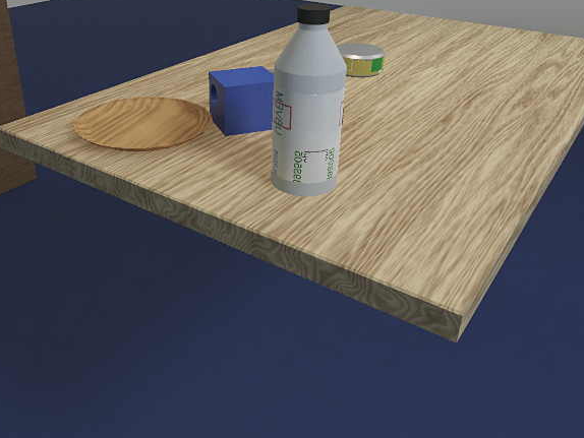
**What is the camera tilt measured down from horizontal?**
around 32 degrees

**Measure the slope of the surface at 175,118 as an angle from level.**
around 0 degrees

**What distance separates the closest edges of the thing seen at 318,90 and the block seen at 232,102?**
around 10 cm

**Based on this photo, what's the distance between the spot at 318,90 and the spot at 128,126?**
around 29 cm

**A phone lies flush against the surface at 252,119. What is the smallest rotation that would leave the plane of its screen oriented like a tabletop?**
around 90 degrees

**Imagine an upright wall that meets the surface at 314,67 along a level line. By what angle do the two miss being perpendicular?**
around 59 degrees

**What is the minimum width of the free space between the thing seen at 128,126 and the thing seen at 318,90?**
around 11 cm

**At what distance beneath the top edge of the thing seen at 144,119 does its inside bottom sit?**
around 1 cm

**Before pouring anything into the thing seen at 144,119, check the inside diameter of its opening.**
around 16 cm

